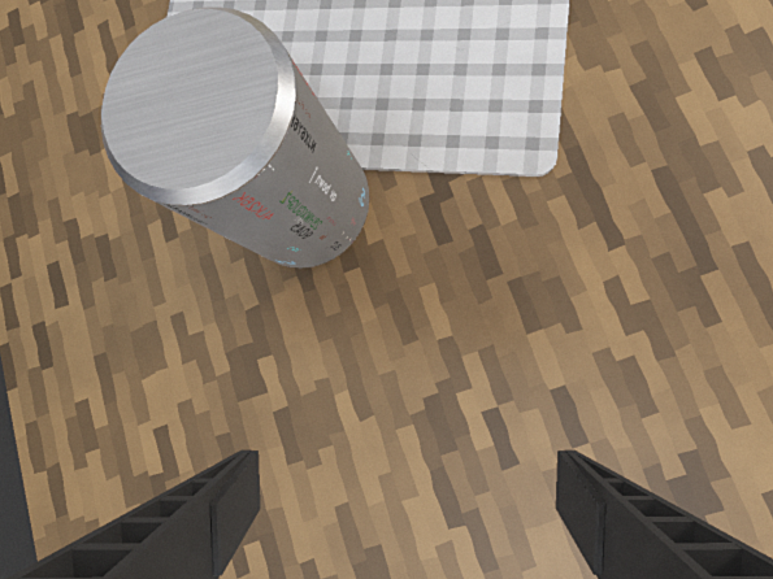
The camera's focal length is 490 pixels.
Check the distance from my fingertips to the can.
0.121 m
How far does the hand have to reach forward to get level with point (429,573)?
0.097 m
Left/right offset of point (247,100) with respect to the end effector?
left: 0.054 m
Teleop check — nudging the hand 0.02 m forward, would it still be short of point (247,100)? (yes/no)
yes
